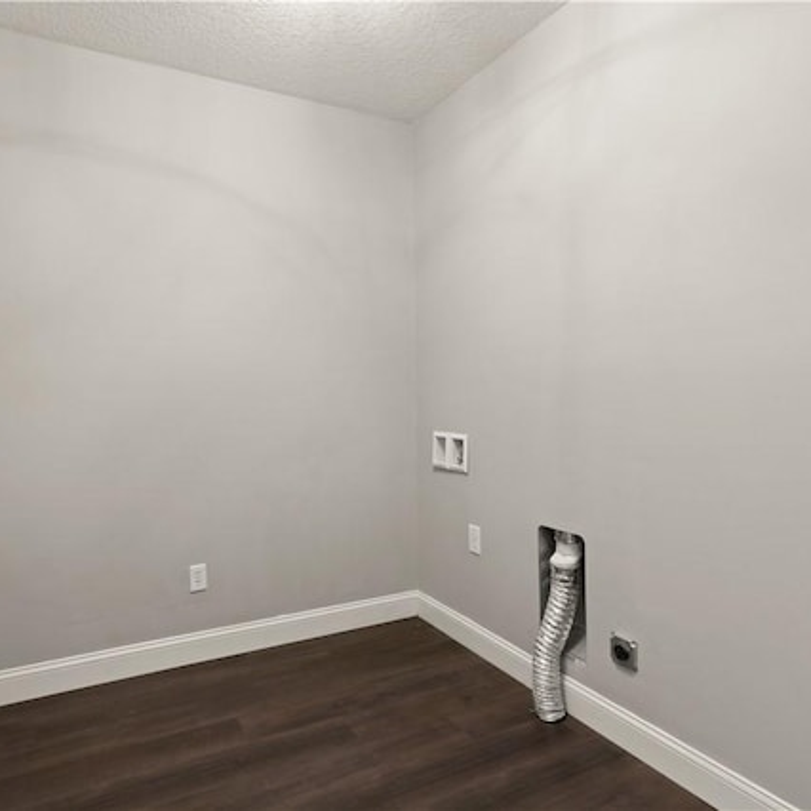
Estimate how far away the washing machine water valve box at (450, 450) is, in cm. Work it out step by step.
Edges: (449, 431), (449, 472)
Actual span ~ 20.5 cm
Span in the image = 472 - 431 = 41 px
Focal length ~ 600 px
Distance from the camera = focal length * actual span / span in the image = 600 * 20.5 / 41 = 300.0 cm
